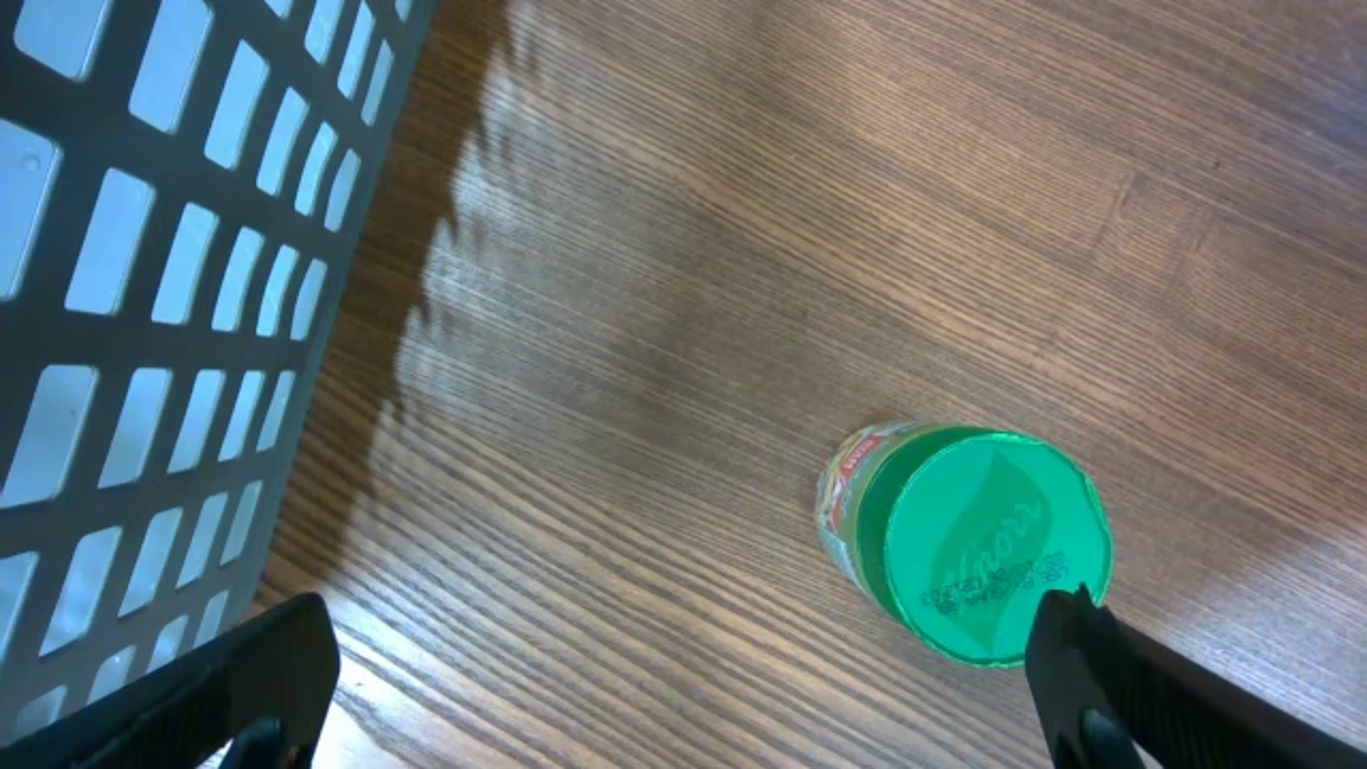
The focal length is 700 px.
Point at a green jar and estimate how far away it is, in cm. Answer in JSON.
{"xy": [962, 515], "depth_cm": 19.1}
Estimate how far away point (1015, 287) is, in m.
0.280
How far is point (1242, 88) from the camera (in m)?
0.286
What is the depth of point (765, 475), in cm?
27.4
